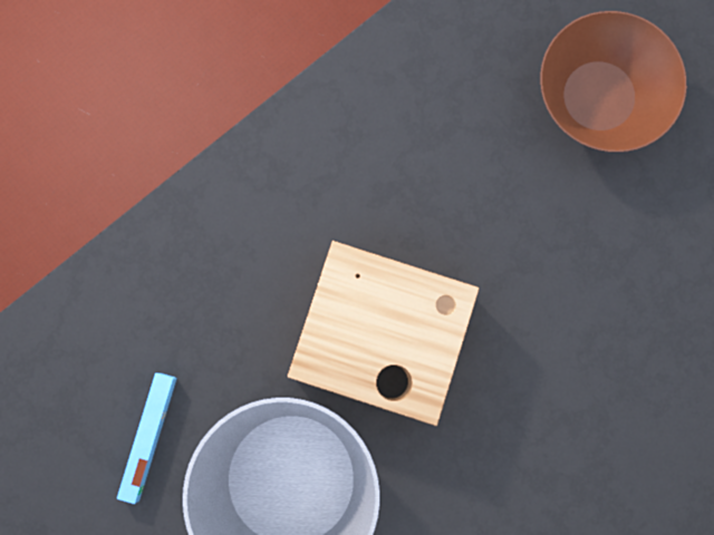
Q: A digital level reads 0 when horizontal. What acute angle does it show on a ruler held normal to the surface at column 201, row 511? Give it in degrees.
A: 9
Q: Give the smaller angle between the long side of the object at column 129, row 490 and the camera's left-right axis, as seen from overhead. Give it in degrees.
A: 74
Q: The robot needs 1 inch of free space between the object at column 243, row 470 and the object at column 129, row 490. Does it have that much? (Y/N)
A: Y
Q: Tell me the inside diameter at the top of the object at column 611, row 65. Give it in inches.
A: 5
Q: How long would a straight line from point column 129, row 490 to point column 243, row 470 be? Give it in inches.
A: 4
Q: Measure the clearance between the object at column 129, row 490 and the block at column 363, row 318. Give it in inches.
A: 4
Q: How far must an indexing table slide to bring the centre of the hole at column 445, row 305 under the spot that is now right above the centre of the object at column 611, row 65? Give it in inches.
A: 9
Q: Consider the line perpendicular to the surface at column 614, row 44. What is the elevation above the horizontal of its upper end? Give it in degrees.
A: 39
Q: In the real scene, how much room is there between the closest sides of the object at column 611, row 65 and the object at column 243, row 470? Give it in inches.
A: 12
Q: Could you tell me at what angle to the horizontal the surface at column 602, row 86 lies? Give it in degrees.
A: 0
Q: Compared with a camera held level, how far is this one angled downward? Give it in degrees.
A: 83
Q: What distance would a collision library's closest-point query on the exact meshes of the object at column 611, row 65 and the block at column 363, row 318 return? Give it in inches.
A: 6
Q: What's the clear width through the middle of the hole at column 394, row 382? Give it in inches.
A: 1
